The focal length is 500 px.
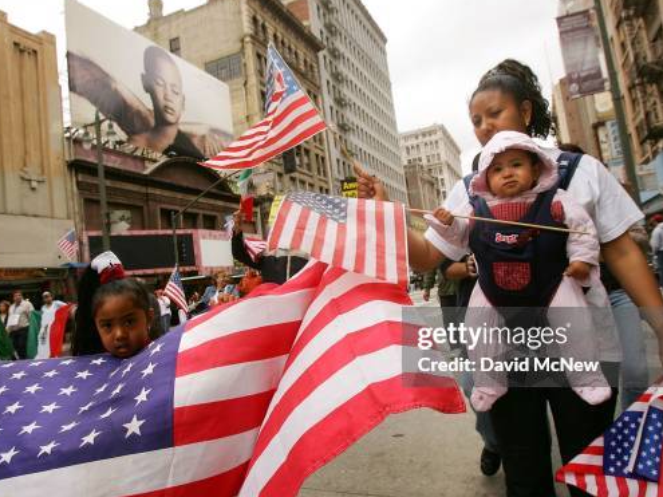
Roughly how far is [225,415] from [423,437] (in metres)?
2.51

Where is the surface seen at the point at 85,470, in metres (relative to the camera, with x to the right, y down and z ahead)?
(-0.91, 0.82, 1.82)

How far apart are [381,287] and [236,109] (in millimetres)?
44042

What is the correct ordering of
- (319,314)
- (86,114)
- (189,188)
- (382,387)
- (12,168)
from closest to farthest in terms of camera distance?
(382,387), (319,314), (12,168), (86,114), (189,188)

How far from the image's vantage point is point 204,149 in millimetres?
35341

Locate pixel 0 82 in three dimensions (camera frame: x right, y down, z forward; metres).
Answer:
(-14.79, -7.42, 22.24)

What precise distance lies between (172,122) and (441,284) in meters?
31.0

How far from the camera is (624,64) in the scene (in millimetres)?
29691

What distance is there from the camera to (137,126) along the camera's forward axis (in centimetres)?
3025

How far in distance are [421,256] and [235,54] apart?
46.2 metres

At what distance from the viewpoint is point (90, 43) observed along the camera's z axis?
92.2ft

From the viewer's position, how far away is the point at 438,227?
80.2 inches

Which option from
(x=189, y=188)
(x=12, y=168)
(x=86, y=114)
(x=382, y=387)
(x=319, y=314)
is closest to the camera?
(x=382, y=387)

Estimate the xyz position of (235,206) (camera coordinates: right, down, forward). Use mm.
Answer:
(-7486, -3213, 38570)

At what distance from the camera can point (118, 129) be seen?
28.9 metres

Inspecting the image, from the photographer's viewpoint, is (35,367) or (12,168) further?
(12,168)

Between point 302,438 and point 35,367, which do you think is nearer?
point 302,438

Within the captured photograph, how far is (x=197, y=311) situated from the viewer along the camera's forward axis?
14.4m

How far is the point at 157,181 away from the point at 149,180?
2.31 ft

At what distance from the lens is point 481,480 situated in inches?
123

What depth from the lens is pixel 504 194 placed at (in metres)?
1.92

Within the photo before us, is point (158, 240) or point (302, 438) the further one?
point (158, 240)

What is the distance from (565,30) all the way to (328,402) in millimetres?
12841
